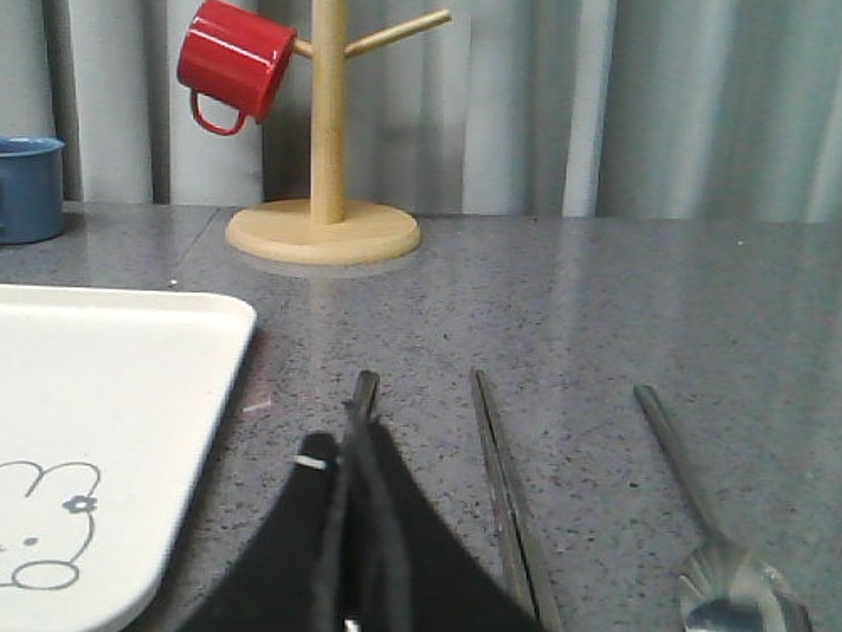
### Is the fork handle at <365, 387> at a distance of at most 70 centimetres from the gripper's fingertips, in a straight line? Yes or no?
yes

### Compared with the fork handle at <365, 387>, which side is the spoon at <721, 572> on in the image, left or right?
right

### Ignoring left and right, is the fork handle at <365, 387> up or down from the spoon at <721, 572> in the picture?
up

